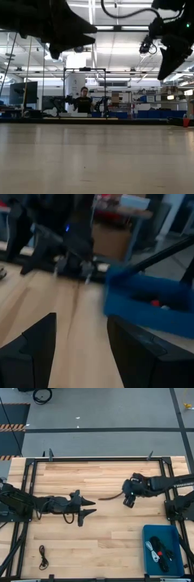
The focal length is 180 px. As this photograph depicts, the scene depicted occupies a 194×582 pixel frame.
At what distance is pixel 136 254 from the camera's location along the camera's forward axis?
8.816 ft

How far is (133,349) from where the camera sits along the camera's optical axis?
0.08 metres

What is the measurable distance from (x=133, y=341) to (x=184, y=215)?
5.90 meters

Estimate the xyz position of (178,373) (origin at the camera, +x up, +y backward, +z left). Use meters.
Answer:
(-0.023, -0.053, -0.023)

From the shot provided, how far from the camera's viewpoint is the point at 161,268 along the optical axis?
3.59 meters

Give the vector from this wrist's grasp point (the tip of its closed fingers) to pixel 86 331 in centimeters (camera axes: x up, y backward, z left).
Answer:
(-6.8, -26.9, 1.6)

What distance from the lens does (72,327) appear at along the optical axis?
0.38 metres

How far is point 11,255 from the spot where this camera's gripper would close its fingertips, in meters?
0.23

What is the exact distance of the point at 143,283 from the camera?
0.58 metres

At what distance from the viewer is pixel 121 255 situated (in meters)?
2.21

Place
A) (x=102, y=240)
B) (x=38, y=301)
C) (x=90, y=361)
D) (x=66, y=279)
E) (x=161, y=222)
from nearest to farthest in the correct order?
(x=90, y=361)
(x=38, y=301)
(x=66, y=279)
(x=102, y=240)
(x=161, y=222)

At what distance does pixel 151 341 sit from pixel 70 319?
0.34 meters

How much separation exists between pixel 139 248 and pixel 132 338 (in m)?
2.74

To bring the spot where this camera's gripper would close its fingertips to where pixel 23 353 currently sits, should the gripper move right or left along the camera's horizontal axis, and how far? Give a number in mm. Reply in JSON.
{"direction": "left", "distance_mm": 17}

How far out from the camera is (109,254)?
221.3 centimetres

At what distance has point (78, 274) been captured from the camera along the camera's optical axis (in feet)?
1.86

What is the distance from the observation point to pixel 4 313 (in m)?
0.35

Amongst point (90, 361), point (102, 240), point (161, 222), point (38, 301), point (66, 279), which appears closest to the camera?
point (90, 361)

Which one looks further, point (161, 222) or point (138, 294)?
point (161, 222)

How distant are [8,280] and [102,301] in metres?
0.27

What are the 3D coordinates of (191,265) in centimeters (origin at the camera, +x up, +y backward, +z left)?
(7.5, -57.5, -28.0)

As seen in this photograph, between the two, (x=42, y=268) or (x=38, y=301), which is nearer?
(x=38, y=301)

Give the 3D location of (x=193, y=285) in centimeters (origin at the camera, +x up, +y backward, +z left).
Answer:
(1.5, -57.1, -28.4)

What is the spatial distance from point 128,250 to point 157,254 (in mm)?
1673

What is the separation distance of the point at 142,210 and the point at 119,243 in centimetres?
41.7

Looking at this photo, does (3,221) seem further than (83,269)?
Yes

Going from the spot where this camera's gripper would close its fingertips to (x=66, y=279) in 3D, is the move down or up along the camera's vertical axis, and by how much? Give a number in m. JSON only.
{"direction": "up", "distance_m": 0.056}
